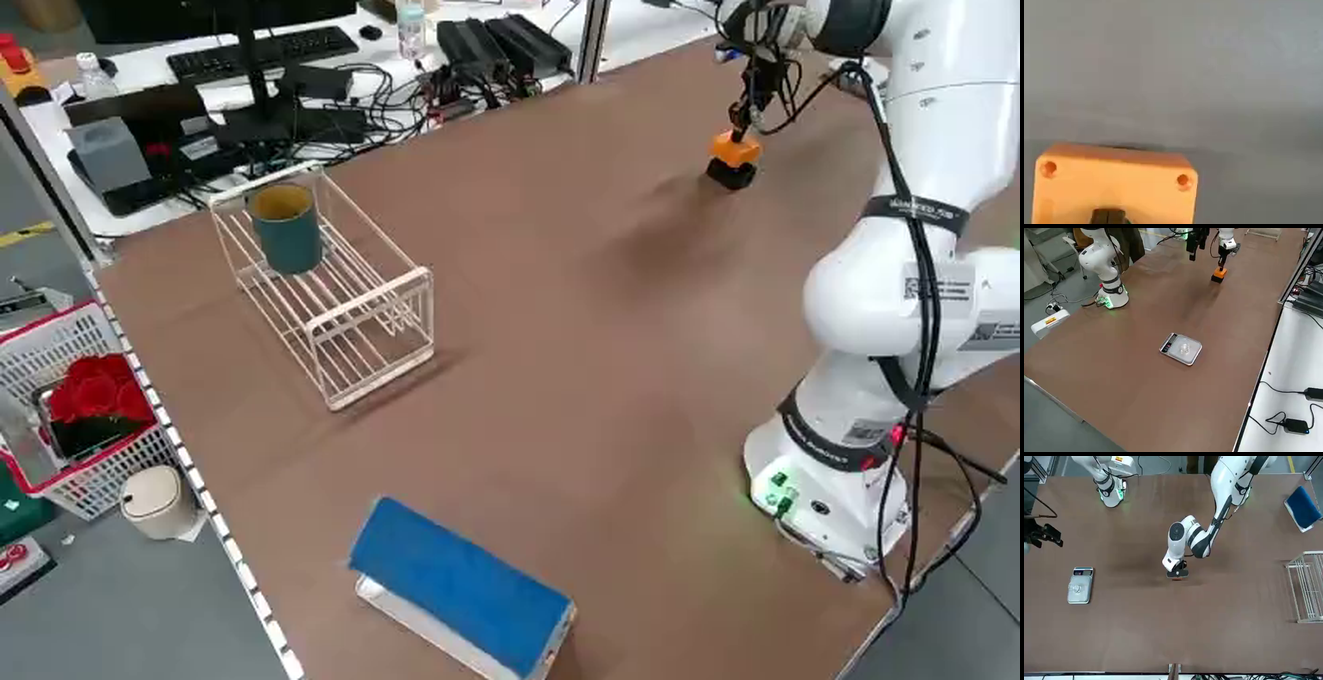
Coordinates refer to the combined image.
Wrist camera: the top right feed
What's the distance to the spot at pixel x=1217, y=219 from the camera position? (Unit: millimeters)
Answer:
about 245 millimeters
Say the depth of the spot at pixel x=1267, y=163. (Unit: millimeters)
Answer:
about 247 millimeters
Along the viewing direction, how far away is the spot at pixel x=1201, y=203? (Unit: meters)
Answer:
about 0.243 meters
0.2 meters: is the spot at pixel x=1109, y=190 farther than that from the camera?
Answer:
no
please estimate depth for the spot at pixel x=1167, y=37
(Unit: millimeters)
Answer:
about 230 millimeters
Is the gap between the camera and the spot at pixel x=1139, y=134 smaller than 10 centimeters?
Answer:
no
